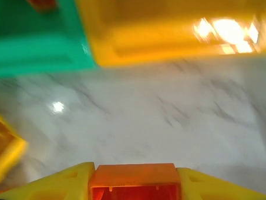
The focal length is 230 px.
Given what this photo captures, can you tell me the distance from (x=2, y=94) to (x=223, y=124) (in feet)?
0.617

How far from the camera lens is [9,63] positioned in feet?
0.552

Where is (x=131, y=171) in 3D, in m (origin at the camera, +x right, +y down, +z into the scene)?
(0.000, 0.026, 0.087)

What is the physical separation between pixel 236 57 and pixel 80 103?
0.423 feet

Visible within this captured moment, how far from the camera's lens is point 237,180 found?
16.5cm

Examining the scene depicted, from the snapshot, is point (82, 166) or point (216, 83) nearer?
point (82, 166)

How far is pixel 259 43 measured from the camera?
0.139 m

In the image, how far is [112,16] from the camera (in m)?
0.150

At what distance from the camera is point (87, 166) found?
0.292ft

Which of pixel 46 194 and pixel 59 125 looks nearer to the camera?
pixel 46 194

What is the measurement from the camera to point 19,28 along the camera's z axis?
20.9 centimetres

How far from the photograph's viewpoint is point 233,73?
17.4cm

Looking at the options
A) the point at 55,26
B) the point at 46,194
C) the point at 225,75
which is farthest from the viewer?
the point at 55,26

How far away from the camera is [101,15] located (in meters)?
0.140

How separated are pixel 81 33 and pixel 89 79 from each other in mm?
55

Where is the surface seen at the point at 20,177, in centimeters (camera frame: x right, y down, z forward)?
(-9.2, 6.3, 19.1)
